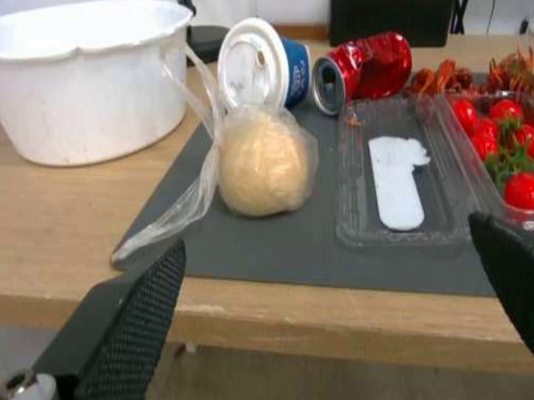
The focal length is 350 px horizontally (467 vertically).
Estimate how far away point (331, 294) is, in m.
0.226
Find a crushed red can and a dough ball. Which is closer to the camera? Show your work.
Crushed red can: at (370, 67), depth ≈ 42.3 cm
Dough ball: at (267, 153), depth ≈ 26.8 cm
Compare the depths: 26.8 < 42.3
Closer: dough ball
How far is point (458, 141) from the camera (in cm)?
30.9
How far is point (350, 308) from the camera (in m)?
0.217
